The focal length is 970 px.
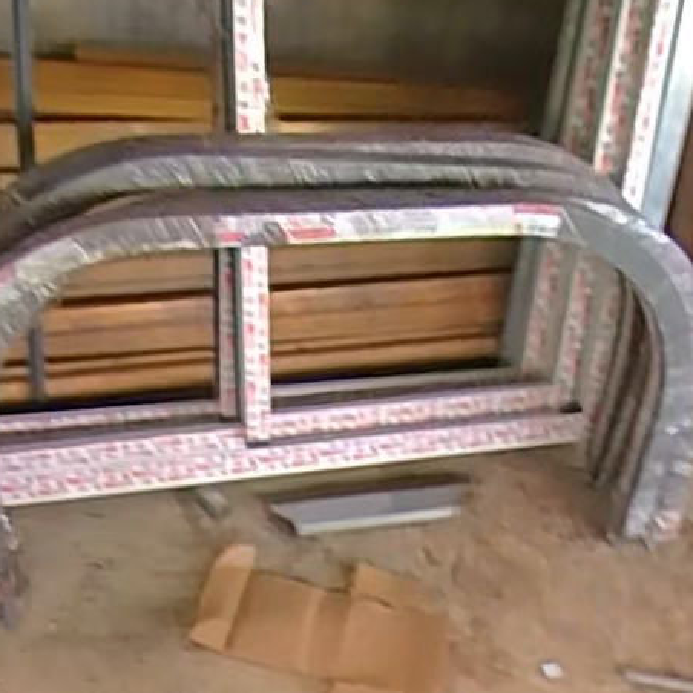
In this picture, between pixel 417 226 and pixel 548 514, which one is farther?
pixel 548 514

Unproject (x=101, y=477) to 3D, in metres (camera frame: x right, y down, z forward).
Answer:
(-0.459, 0.246, 1.794)

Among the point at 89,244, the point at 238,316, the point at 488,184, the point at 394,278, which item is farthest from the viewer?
the point at 394,278

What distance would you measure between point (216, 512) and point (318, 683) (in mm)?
419

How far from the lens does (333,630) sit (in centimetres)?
167.6

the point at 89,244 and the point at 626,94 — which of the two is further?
the point at 626,94

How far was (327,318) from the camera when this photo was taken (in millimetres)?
2187

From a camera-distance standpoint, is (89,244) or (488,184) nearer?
(89,244)

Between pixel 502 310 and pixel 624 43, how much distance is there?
0.76 metres

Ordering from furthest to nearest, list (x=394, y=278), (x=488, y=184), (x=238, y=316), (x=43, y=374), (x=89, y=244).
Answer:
(x=394, y=278) → (x=43, y=374) → (x=238, y=316) → (x=488, y=184) → (x=89, y=244)

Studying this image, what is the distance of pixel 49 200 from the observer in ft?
4.54

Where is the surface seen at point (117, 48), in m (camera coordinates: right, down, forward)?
(-0.516, -0.667, 2.231)

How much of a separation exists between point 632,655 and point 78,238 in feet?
3.87

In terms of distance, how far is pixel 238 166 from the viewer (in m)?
1.46

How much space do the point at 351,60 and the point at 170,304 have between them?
0.84 metres

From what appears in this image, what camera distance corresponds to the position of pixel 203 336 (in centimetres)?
208.3

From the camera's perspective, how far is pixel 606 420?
1967 millimetres

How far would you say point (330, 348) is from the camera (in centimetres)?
218.1

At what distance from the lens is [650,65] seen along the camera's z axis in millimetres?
1614

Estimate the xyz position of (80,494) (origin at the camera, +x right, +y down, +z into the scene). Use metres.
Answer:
(-0.502, 0.279, 1.801)

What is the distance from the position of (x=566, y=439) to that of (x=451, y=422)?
26.1 centimetres

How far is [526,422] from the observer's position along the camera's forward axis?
6.556ft

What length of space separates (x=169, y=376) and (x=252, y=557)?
0.49 metres
